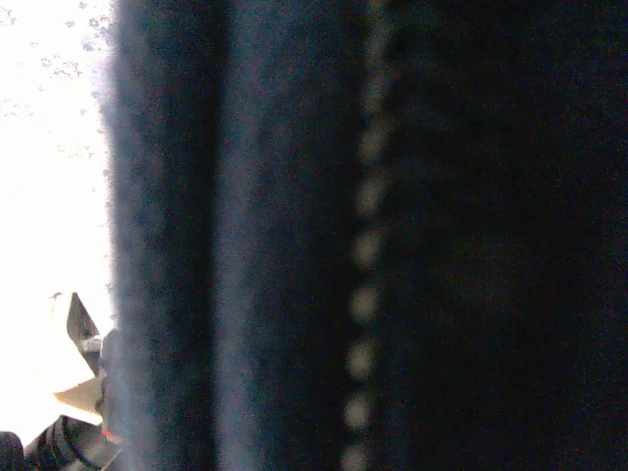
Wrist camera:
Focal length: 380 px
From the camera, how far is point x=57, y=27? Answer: Looks like 20 in.
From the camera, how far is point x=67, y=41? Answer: Looks like 21 in.
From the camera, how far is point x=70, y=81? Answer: Looks like 21 in.
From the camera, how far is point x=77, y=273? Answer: Looks like 25 in.
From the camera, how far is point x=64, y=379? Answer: Looks like 8 in.
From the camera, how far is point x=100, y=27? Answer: Looks like 21 in.
